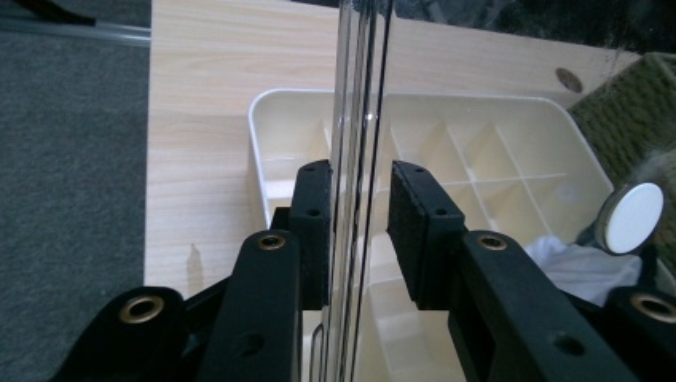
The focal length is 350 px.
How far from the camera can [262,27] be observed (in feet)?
1.190

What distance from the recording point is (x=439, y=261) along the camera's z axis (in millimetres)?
80

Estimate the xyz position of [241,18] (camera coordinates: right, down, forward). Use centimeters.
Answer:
(-10.1, -18.1, 36.0)

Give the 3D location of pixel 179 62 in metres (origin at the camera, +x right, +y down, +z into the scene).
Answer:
(-0.143, -0.116, 0.311)

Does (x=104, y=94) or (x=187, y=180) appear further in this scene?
(x=104, y=94)

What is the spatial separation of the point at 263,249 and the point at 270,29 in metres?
0.350

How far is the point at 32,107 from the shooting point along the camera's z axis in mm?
855

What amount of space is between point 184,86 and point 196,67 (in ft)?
0.086

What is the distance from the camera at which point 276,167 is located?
0.285 m

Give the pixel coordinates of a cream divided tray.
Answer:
(477, 144)

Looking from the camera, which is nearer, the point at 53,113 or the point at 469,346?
the point at 469,346

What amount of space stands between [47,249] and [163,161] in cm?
69.3

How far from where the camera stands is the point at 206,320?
0.217ft

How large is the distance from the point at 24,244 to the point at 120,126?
34.9cm

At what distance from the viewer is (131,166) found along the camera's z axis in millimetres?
871

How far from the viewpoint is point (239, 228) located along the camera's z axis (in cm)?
25.7

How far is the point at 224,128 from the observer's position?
293 millimetres

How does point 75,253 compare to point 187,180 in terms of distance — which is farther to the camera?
point 75,253
